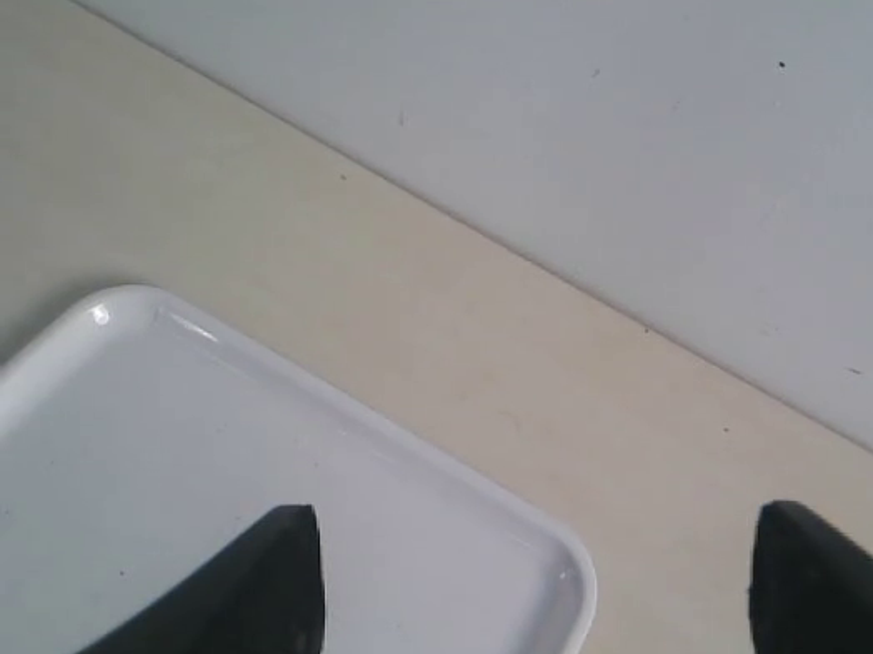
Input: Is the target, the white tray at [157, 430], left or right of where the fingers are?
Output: Left.
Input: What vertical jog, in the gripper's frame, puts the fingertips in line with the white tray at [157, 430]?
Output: Down: 3.4 inches.
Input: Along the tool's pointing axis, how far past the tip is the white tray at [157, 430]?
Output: ~8.4 inches.
